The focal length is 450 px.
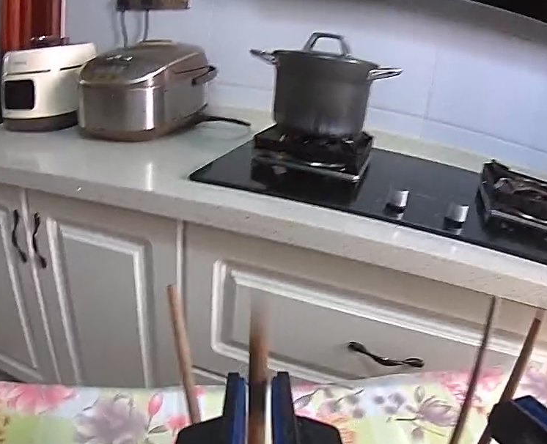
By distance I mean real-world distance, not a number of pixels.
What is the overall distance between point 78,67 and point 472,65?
3.231 feet

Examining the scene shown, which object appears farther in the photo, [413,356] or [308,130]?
[308,130]

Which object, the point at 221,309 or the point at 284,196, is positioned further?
the point at 221,309

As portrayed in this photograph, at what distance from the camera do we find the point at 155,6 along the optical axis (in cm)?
118.9

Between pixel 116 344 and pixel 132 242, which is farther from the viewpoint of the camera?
pixel 116 344

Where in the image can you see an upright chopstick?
[257, 382]

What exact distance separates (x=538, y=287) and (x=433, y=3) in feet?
2.476

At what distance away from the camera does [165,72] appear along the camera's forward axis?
92.8cm

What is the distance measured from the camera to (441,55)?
101.9cm

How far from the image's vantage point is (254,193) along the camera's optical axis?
2.403 feet

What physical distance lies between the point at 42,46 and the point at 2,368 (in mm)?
944

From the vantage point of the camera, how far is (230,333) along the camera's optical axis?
2.618ft

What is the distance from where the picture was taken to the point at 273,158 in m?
0.860

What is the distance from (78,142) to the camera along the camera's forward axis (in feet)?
3.167

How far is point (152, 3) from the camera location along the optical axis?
118.7 centimetres

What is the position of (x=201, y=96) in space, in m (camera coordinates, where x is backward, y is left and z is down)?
(-1.072, 0.173, -0.311)

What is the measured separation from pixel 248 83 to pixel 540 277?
35.28 inches

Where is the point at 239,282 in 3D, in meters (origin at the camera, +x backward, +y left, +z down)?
(-0.747, 0.057, 0.100)
